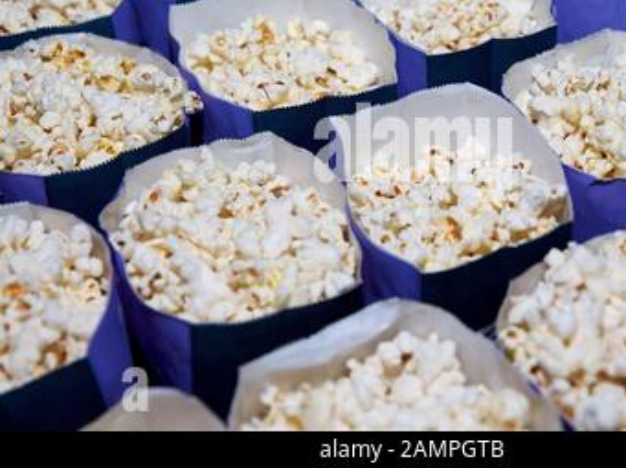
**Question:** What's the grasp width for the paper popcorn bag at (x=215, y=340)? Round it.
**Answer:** Around 11 cm.

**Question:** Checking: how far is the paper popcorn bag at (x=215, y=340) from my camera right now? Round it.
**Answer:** Around 62 cm.

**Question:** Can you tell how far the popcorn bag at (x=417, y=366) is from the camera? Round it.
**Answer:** Around 62 cm.

